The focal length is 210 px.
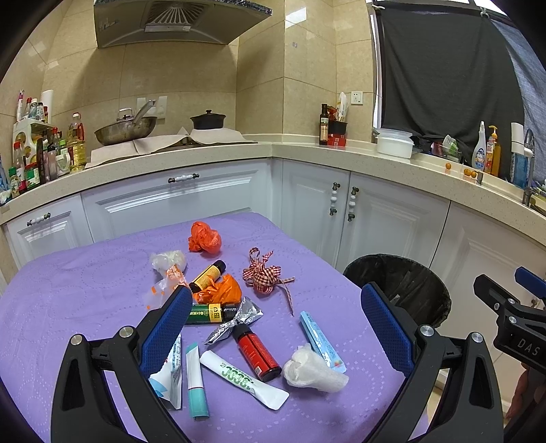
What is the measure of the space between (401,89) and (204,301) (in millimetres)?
1328

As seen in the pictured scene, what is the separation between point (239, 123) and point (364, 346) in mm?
1398

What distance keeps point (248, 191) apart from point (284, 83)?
595 millimetres

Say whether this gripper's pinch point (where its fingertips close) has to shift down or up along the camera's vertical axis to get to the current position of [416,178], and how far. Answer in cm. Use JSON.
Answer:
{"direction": "up", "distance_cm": 16.8}

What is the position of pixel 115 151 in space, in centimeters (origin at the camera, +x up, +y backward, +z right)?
(30.2, -59.6, -62.9)

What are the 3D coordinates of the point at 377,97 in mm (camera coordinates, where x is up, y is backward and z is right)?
(794, -973, 615)

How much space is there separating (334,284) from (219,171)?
2.117 ft

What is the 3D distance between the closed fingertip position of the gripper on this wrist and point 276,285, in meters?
0.176

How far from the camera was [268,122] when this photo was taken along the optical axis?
104.4cm

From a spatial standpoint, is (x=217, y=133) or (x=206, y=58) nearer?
(x=217, y=133)

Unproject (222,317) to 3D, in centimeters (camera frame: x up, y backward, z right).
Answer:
(-10.6, -22.9, -6.4)

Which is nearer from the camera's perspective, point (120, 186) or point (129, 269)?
point (129, 269)

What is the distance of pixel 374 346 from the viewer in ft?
0.653

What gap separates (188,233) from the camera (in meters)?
0.450

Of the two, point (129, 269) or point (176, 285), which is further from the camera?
point (129, 269)

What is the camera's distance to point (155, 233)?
0.445 meters

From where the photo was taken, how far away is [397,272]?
502mm

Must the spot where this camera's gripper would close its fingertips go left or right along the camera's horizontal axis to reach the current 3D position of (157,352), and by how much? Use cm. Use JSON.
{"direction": "left", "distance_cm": 4.9}

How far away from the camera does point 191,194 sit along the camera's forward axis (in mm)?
736

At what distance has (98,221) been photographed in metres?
0.528

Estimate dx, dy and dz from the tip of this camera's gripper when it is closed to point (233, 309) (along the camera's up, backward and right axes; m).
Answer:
(-0.062, -0.106, -0.051)

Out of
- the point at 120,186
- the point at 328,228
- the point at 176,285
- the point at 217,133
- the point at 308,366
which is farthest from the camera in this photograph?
the point at 217,133

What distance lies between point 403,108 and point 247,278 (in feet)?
3.985

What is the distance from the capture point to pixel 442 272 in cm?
46.0

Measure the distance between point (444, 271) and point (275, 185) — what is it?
778 millimetres

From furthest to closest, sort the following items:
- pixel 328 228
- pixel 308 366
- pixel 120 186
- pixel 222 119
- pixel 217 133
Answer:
pixel 222 119 > pixel 217 133 > pixel 328 228 > pixel 120 186 > pixel 308 366

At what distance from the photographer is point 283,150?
0.831 meters
